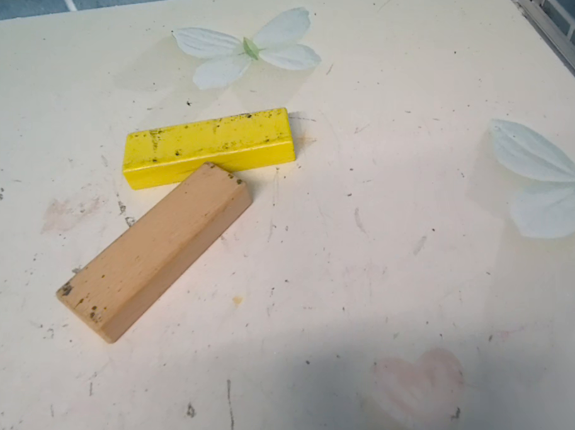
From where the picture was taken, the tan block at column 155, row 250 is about 19 cm away.
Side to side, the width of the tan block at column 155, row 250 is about 3 cm.
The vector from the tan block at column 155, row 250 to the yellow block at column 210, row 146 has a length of 7 cm.
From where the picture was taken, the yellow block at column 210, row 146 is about 23 cm away.
